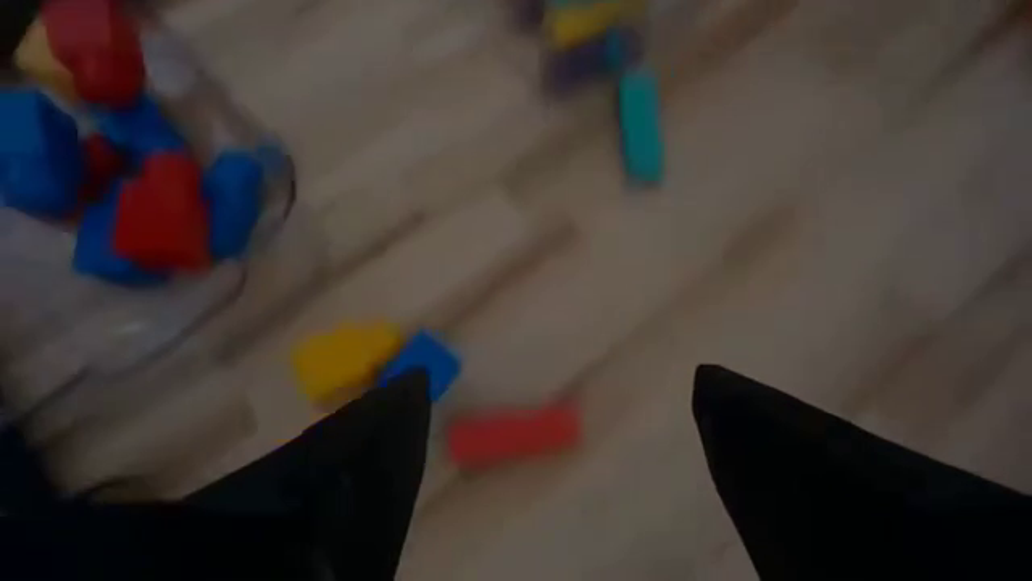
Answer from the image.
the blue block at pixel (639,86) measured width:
27 millimeters
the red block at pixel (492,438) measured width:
27 millimeters
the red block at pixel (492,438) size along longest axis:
78 millimeters
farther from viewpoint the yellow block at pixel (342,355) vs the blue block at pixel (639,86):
The blue block
